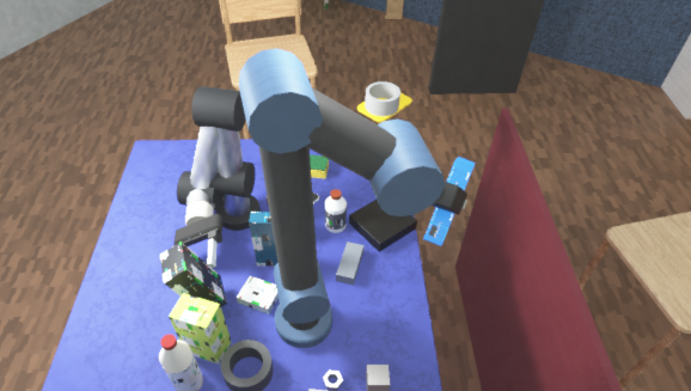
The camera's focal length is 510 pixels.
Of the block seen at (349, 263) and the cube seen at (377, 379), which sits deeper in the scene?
block

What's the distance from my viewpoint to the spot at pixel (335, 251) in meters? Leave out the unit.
1.41

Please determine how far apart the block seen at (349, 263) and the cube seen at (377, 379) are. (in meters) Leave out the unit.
0.33

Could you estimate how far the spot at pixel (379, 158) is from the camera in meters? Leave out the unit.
0.79

